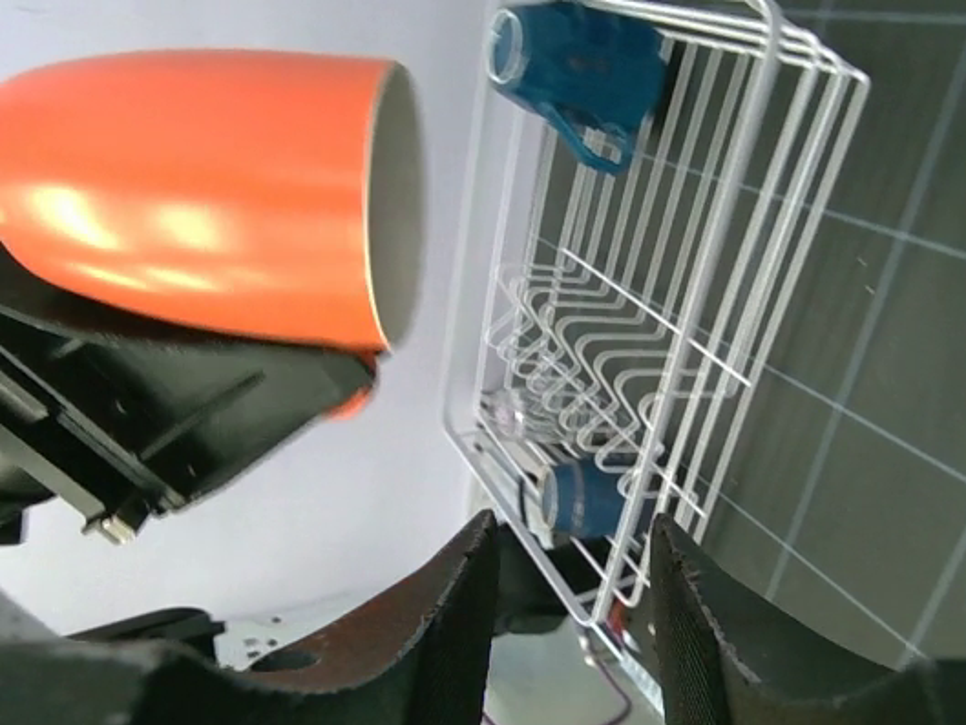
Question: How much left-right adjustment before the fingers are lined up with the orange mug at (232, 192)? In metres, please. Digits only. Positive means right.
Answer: -0.084

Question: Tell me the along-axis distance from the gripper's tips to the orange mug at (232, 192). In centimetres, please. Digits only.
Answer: 7.4

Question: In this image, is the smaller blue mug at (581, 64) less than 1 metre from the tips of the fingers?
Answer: Yes

